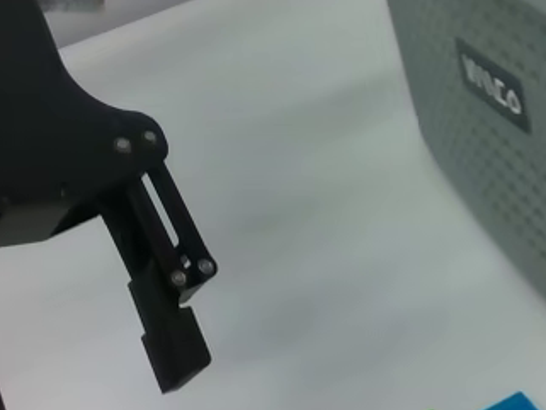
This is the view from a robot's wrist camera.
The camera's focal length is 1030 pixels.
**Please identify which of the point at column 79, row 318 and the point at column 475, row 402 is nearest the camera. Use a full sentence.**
In this photo, of the point at column 79, row 318 and the point at column 475, row 402, the one closer to the camera is the point at column 475, row 402.

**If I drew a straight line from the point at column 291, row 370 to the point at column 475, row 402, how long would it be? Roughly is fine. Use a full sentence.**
The Euclidean distance from the point at column 291, row 370 to the point at column 475, row 402 measures 3 inches.

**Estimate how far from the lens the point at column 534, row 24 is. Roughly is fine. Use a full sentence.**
Measured from the camera, the point at column 534, row 24 is 12 inches away.

